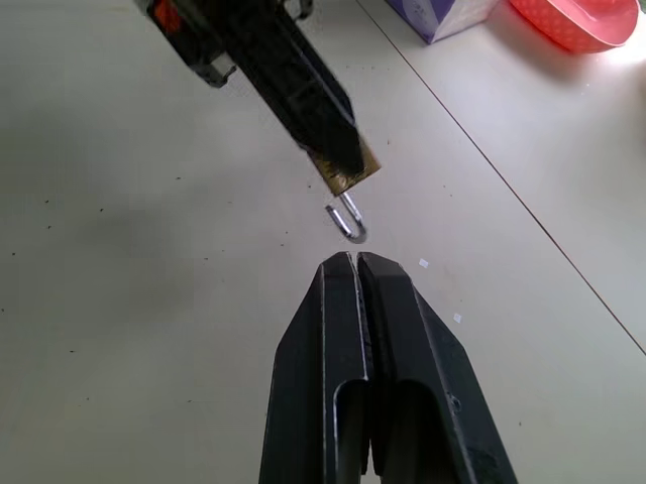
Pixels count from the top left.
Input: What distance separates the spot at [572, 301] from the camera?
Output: 25.0 cm
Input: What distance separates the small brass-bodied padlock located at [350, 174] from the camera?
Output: 14.0 cm
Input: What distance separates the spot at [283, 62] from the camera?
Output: 13.1 cm
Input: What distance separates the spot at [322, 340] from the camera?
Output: 6.5 cm
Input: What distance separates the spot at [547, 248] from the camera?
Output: 26.5 cm
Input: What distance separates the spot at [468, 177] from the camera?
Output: 27.6 cm
